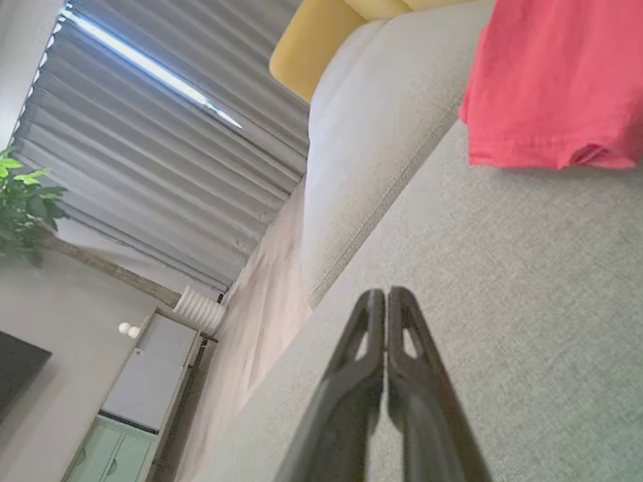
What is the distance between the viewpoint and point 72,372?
2.823 meters

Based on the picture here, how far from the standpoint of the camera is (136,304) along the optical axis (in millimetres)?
3567

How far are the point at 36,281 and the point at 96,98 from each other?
1.426m

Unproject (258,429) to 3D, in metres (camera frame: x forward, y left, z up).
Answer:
(0.412, 0.058, -0.175)

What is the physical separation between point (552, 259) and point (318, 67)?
2.674 m

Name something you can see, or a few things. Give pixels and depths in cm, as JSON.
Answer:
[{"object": "red garment", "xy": [597, 34], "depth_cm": 17.5}]

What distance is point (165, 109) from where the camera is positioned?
364.7 centimetres

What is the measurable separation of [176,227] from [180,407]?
5.176ft

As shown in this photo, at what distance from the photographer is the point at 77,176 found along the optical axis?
387.4cm

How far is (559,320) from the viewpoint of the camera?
17.0 cm

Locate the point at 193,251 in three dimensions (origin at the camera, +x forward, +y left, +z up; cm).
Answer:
(411.9, 112.1, -10.2)

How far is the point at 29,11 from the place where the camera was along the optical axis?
132.07 inches

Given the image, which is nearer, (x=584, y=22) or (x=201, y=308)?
(x=584, y=22)

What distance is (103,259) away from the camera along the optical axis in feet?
11.406

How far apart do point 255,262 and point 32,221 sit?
149.7 cm

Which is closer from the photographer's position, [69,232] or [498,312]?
[498,312]

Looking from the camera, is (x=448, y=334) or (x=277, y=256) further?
(x=277, y=256)

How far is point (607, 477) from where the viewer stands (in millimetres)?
126
